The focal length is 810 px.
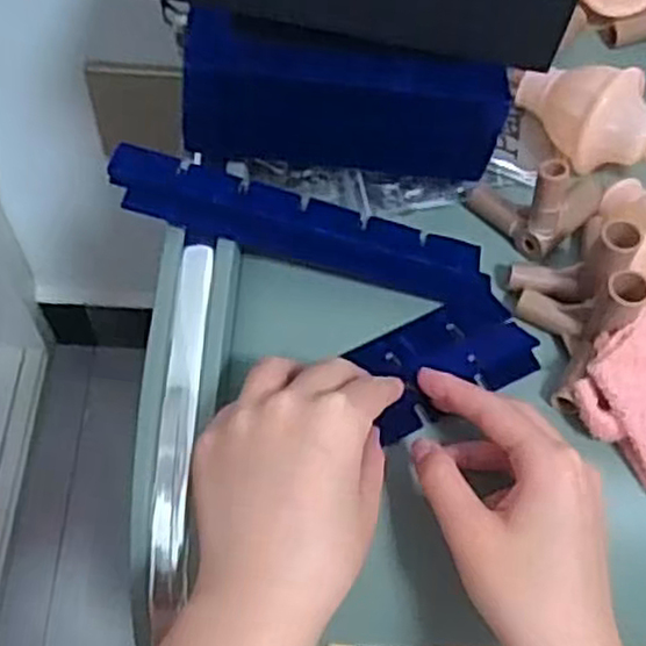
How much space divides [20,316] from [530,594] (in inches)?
28.32

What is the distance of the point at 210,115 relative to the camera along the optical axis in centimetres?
41.0

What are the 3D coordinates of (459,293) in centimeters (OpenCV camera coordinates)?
(6.9, -1.2, 41.5)

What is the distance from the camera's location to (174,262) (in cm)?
40.1

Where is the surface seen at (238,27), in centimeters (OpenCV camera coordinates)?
(-4.0, -13.5, 41.1)

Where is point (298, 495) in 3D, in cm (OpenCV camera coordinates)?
(-0.9, 6.3, 28.3)

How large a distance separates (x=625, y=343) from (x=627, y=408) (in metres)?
0.03

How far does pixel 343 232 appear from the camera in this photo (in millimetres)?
416

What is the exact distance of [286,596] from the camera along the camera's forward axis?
27.3cm

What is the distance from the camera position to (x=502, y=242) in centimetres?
43.9

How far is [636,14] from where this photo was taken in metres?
0.53

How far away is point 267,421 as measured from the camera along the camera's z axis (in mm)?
299

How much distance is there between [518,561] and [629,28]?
37.3 centimetres

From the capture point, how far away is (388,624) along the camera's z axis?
483 mm

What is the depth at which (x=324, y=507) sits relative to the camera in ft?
0.93
